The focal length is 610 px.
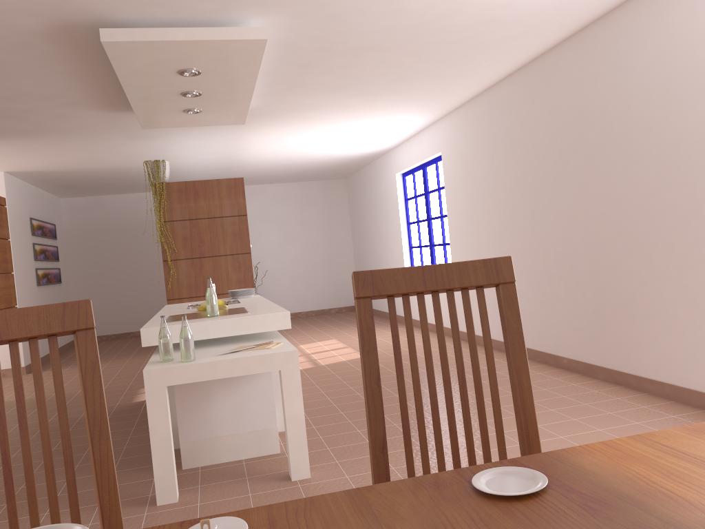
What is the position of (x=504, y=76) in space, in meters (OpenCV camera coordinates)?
(1.33, -1.64, 5.33)

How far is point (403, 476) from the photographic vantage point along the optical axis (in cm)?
294

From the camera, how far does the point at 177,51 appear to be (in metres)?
3.54

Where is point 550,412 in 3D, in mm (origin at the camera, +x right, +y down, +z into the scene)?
(1222, 912, 3769)

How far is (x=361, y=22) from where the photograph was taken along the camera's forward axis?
374 centimetres

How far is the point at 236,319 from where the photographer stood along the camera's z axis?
11.3 ft

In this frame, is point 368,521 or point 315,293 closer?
point 368,521

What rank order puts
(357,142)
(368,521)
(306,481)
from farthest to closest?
1. (357,142)
2. (306,481)
3. (368,521)

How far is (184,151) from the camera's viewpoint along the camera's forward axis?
732cm

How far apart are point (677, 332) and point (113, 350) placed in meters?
7.77

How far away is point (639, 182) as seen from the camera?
387cm

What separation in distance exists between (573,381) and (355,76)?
2.88 meters

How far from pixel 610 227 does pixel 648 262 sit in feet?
1.39

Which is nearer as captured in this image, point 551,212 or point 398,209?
point 551,212

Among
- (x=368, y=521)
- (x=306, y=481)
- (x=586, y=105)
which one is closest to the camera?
(x=368, y=521)

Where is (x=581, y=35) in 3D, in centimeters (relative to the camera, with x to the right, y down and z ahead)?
(161, -161, 429)

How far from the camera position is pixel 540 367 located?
5061 mm

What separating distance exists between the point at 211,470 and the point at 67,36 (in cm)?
259

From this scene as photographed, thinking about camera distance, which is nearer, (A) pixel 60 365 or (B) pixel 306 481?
(A) pixel 60 365

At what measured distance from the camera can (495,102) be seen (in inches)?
220

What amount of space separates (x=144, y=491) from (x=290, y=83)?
321 centimetres

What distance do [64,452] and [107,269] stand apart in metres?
10.2

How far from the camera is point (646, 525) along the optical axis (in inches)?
28.9
